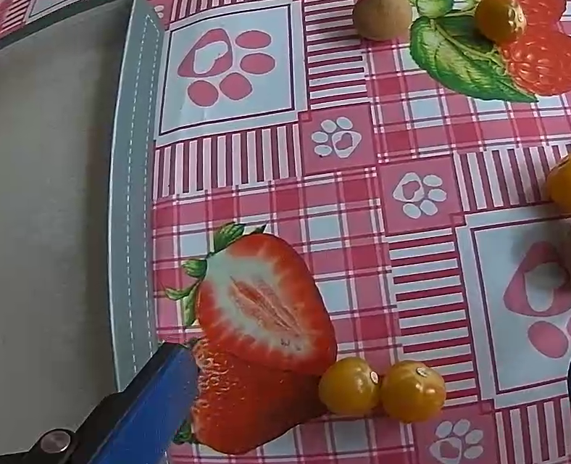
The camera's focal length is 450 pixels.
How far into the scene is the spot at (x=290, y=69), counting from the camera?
188 millimeters.
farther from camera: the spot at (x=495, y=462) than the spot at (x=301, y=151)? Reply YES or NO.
NO.
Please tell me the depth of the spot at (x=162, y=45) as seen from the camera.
210 millimeters.
